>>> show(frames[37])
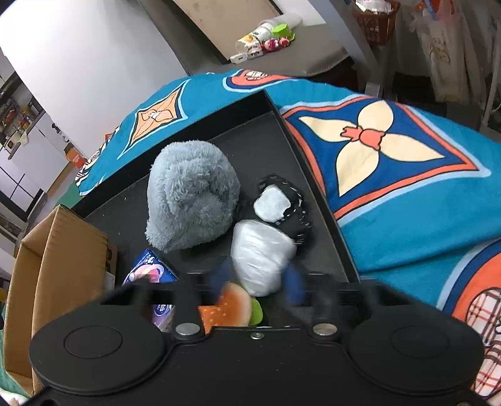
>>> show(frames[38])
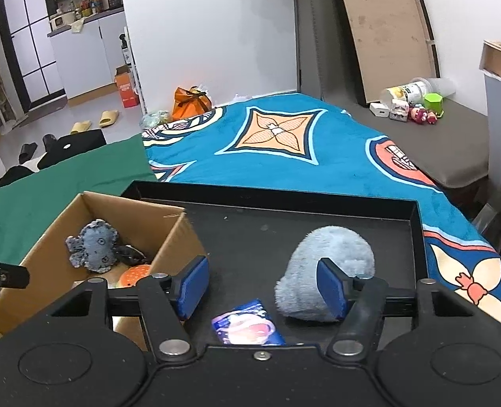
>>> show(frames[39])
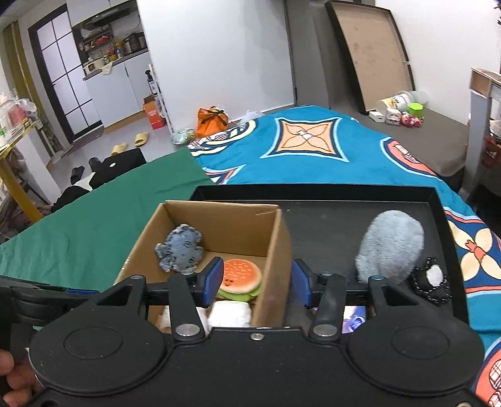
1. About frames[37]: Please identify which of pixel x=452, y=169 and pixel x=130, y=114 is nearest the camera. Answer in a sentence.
Comparing how far pixel x=452, y=169 and pixel x=130, y=114 are from the camera, the nearer is pixel x=452, y=169.
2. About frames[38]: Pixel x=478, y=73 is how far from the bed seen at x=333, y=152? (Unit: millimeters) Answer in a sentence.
Going straight from the bed seen at x=333, y=152 to pixel x=478, y=73 covers 575 millimetres.
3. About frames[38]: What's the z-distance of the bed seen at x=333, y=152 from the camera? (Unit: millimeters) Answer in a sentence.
The range from the camera to the bed seen at x=333, y=152 is 462 millimetres.
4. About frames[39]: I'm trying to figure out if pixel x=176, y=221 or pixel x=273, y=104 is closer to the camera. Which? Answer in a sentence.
Comparing pixel x=176, y=221 and pixel x=273, y=104, the smaller distance from the camera belongs to pixel x=176, y=221.
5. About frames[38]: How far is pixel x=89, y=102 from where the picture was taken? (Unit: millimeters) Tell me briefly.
In camera coordinates, pixel x=89, y=102 has a depth of 2177 millimetres.
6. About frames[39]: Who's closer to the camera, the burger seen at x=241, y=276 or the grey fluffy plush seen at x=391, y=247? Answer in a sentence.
Of the two, the burger seen at x=241, y=276 and the grey fluffy plush seen at x=391, y=247, the one nearest the camera is the grey fluffy plush.
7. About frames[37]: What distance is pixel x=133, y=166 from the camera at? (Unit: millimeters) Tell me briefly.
The depth of pixel x=133, y=166 is 285 millimetres.
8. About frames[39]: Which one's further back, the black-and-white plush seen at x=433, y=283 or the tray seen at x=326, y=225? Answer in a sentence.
Of the black-and-white plush seen at x=433, y=283 and the tray seen at x=326, y=225, the more remote from the camera is the tray.
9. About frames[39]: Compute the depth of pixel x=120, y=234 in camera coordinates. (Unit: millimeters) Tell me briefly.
The picture puts pixel x=120, y=234 at a depth of 386 millimetres.
